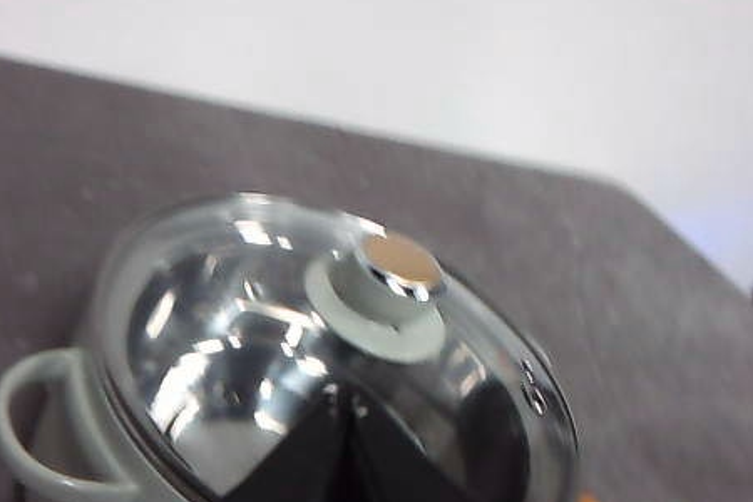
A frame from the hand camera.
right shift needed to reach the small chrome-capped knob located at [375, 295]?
yep
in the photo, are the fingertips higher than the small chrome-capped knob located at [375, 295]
nope
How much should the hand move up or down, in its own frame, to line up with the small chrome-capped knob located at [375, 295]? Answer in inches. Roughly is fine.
down by 2
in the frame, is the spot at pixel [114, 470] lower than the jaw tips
yep
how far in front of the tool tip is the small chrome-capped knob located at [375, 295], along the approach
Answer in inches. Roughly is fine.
7
